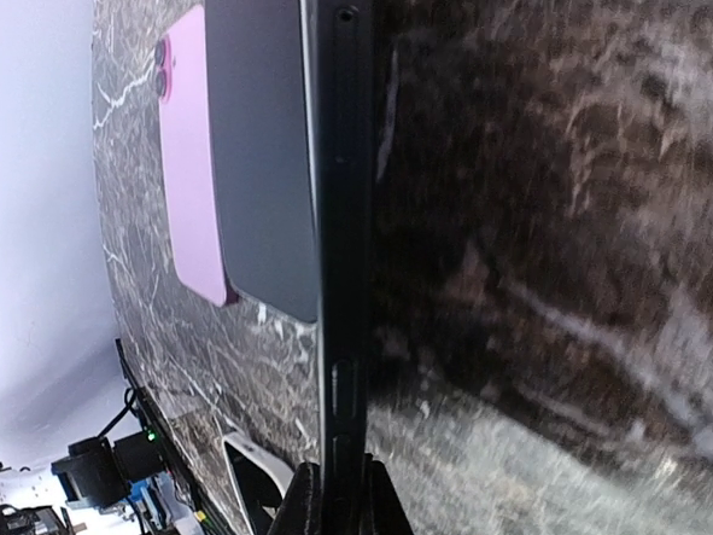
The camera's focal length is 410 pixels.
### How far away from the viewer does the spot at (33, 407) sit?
Roughly 51.7 cm.

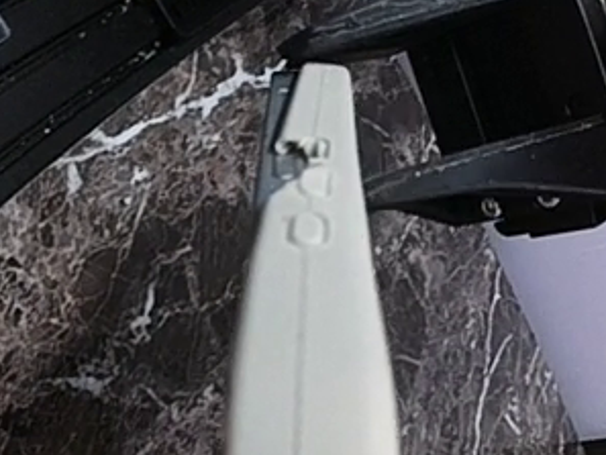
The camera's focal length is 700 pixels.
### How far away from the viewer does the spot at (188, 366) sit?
Roughly 33.9 cm.

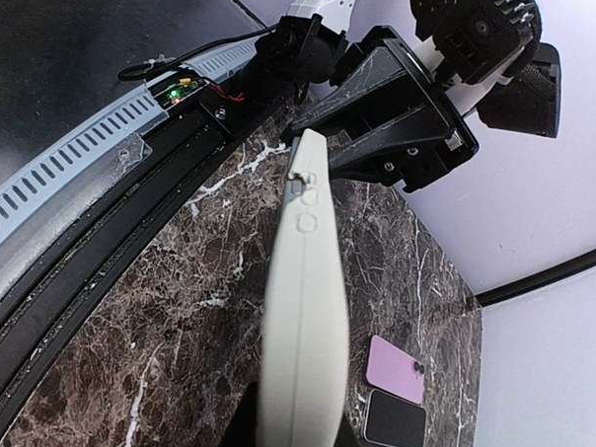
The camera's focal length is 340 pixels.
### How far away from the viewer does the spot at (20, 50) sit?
Roughly 23.2 cm.

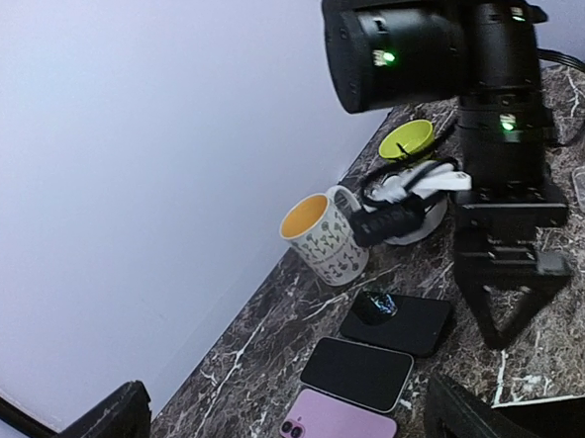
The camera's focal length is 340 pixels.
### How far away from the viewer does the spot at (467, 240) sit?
Roughly 16.5 cm.

